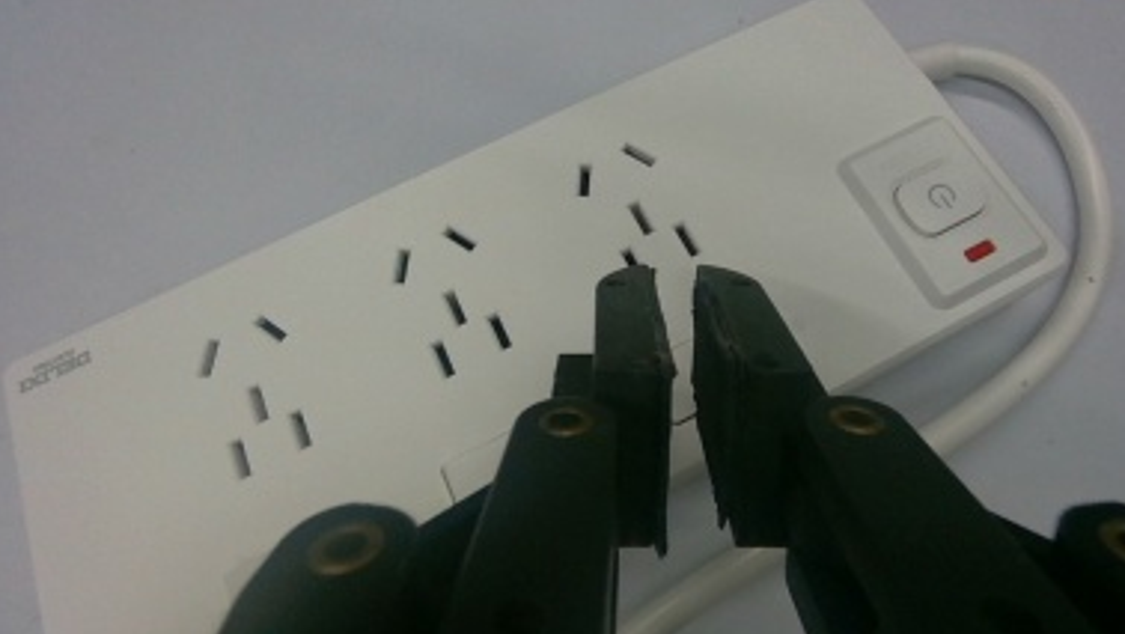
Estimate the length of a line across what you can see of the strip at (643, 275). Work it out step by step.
Real size: about 24.9 cm
Edges: (29, 546), (1053, 95)
Apparent size = sqrt((1053 - 29)^2 + (546 - 95)^2) = 1119 px
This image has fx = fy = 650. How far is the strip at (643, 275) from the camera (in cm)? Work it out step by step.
Depth = focal length * real size / apparent size = 650 * 24.9 / 1119 = 14.5 cm
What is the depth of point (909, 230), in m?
0.134
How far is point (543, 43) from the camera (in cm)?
19.0
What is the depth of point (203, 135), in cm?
18.5
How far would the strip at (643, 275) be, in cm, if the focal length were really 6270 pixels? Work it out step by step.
Depth = focal length * real size / apparent size = 6270 * 24.9 / 1119 = 139.5 cm
